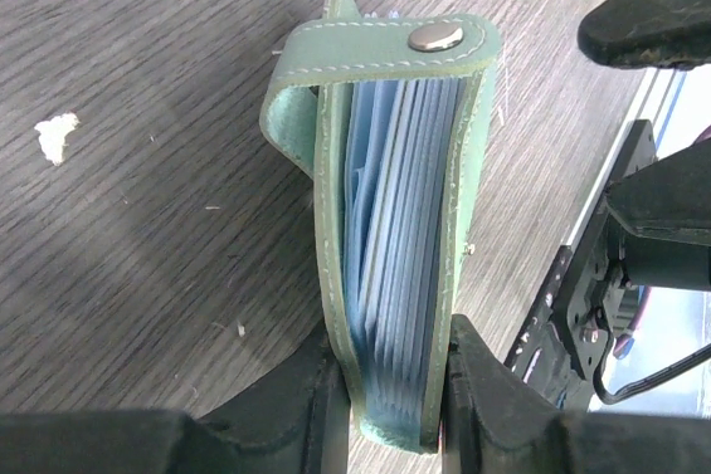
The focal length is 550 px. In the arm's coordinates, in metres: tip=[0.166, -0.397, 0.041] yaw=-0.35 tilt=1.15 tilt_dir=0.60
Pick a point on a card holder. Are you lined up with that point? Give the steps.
Card holder: at (383, 136)
Spot straight below the gripper: (320, 315)
Error right in the picture ≈ -0.030 m (measured parallel to the ground, though from here the point appears right of the landing spot)
Error up in the picture ≈ 0.044 m
Picture right, in the arm's axes = (cos(yaw), sin(yaw)) = (cos(-0.35), sin(-0.35)) = (0.939, -0.343)
Picture up, in the arm's axes = (-sin(yaw), cos(yaw)) = (0.343, 0.939)
Move = error right × picture right + error up × picture up = -0.030 × (0.939, -0.343) + 0.044 × (0.343, 0.939) = (-0.013, 0.052) m
New position = tip + move = (0.166, -0.397) + (-0.013, 0.052) = (0.153, -0.345) m
Distance to move = √((-0.013)² + 0.052²) = 0.054 m
Lined up (within 0.02 m)? 0.054 ≥ 0.02, so no
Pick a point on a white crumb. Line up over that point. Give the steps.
White crumb: at (53, 128)
Spot straight below the gripper: (320, 315)
Error right in the picture ≈ -0.074 m
Error up in the picture ≈ 0.044 m
Picture right, in the arm's axes = (cos(yaw), sin(yaw)) = (cos(-0.35), sin(-0.35)) = (0.939, -0.343)
Picture up, in the arm's axes = (-sin(yaw), cos(yaw)) = (0.343, 0.939)
Move = error right × picture right + error up × picture up = -0.074 × (0.939, -0.343) + 0.044 × (0.343, 0.939) = (-0.054, 0.067) m
New position = tip + move = (0.166, -0.397) + (-0.054, 0.067) = (0.112, -0.330) m
Distance to move = √((-0.054)² + 0.067²) = 0.086 m
Lined up already (within 0.02 m)? 0.086 ≥ 0.02, so no
